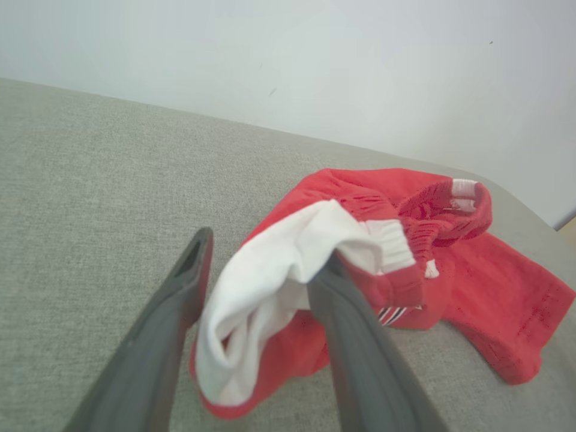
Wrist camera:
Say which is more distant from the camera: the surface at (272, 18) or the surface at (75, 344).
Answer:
From the camera's viewpoint, the farther of the surface at (272, 18) and the surface at (75, 344) is the surface at (272, 18).
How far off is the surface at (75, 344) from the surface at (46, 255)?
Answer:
The segment joining the surface at (46, 255) and the surface at (75, 344) has a length of 5.1 centimeters.
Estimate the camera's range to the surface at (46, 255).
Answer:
Seen from the camera, the surface at (46, 255) lies at a depth of 13.1 centimeters.
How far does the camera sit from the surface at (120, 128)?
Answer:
The surface at (120, 128) sits 24.1 centimeters from the camera.
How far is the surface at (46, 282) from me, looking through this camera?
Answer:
Judging by eye, the surface at (46, 282) is 12.2 centimeters from the camera.
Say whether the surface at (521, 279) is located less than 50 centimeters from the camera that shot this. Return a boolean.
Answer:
True
